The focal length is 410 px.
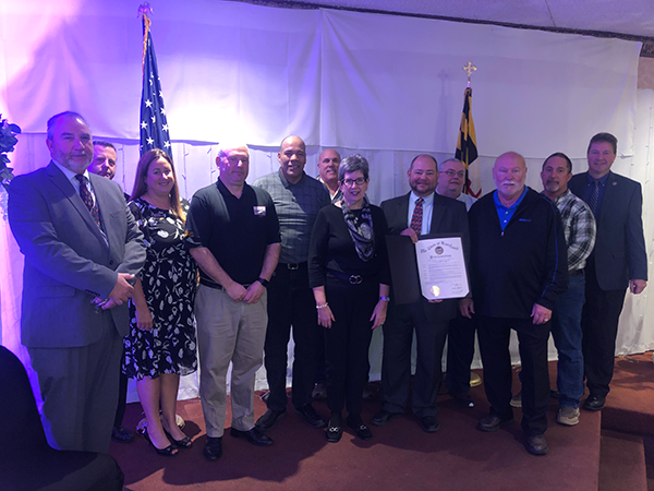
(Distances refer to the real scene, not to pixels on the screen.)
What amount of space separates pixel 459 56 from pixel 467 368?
9.29 feet

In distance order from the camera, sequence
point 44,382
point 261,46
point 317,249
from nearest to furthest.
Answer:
1. point 44,382
2. point 317,249
3. point 261,46

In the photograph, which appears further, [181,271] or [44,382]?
[181,271]

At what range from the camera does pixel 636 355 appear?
4.29 metres

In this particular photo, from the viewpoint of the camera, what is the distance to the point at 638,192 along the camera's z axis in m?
3.05

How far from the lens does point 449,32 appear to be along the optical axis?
12.6 ft

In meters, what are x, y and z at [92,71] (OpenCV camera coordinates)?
(-1.78, -1.32, 3.10)

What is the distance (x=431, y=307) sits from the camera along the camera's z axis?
2.63m

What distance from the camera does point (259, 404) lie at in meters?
3.20

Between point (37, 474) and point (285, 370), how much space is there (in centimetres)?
151

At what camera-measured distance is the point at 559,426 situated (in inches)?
111

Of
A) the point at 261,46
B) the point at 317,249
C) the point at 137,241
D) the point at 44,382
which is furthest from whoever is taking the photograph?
the point at 261,46

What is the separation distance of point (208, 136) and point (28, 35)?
1402 mm

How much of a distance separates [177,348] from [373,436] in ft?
4.47

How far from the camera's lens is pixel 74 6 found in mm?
3035

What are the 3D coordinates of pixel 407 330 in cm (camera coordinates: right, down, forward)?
(54, 57, 277)

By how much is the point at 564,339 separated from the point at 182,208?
2.74 m

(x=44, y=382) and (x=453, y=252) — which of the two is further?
(x=453, y=252)

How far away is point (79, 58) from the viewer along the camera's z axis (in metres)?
3.07

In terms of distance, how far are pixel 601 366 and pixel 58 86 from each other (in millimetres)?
4575

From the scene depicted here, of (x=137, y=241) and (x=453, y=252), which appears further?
(x=453, y=252)

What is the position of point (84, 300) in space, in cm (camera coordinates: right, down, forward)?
(-108, 25, 183)

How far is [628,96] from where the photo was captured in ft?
13.7
